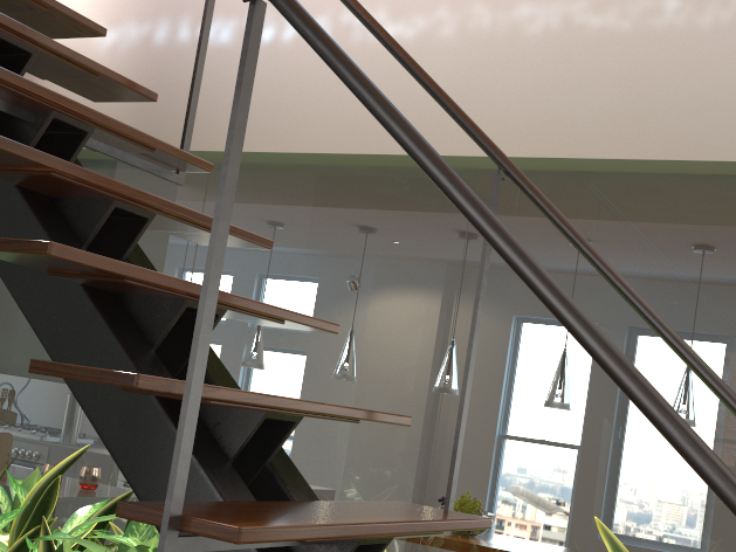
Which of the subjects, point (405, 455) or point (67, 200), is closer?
point (67, 200)

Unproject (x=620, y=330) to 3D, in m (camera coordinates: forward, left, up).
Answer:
(3.33, -0.83, -0.18)

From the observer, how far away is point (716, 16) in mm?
3225

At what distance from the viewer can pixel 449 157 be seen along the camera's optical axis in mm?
3632

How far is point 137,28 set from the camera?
448 cm

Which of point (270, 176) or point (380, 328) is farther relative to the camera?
point (270, 176)

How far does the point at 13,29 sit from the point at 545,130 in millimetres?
1816

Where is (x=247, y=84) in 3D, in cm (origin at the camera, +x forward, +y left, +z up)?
(136, 15, 24)

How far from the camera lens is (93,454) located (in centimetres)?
436

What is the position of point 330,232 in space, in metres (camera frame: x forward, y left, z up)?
(3.98, 0.14, 0.16)

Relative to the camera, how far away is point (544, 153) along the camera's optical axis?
11.3 feet

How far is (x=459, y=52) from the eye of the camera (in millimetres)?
3674

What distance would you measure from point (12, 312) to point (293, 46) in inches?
70.7

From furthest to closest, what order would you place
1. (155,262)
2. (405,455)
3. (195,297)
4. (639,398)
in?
(155,262) → (405,455) → (195,297) → (639,398)

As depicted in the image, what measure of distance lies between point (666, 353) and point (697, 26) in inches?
40.8

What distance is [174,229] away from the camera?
2.16 meters

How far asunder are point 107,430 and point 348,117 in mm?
2321

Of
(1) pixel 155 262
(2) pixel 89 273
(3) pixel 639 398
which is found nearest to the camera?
(3) pixel 639 398

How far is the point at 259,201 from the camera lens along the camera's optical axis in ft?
13.7

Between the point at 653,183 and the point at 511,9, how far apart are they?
0.78m

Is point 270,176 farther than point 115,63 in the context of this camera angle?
No

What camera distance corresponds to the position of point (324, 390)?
386 cm

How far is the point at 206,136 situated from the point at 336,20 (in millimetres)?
689
